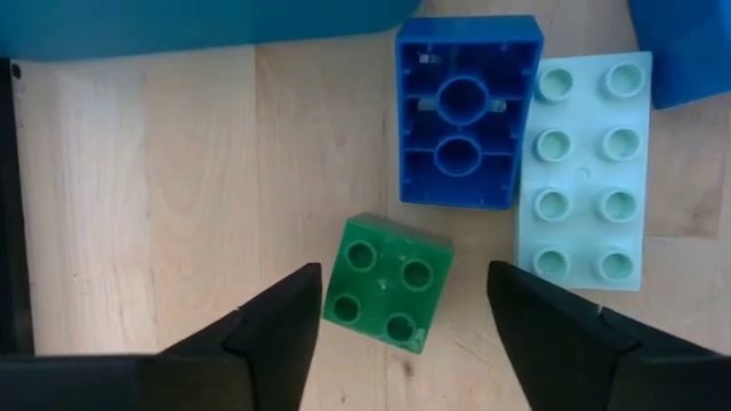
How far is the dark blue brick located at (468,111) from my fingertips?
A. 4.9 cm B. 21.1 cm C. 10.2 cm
A
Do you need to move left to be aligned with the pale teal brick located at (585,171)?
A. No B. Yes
A
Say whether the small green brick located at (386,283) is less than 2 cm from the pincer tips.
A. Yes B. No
A
